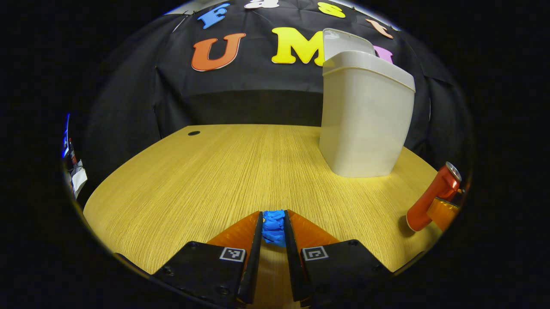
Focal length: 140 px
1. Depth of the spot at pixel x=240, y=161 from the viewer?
about 27.9 cm
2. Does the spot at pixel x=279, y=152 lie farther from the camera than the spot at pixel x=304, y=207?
yes
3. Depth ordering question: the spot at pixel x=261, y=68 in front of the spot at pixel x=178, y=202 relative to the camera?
no
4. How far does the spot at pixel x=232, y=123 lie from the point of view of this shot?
about 58.6 cm
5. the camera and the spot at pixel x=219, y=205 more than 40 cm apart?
no
